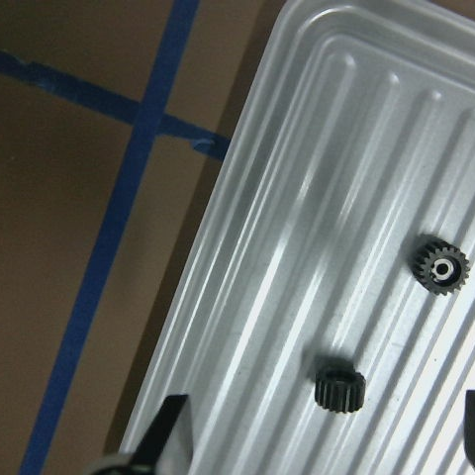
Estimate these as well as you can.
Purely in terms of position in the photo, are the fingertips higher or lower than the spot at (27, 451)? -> higher
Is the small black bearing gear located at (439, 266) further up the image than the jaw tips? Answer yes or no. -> yes
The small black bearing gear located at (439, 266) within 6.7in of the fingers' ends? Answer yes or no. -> yes
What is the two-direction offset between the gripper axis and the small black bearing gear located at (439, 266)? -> 2.0in to the right; 1.6in up
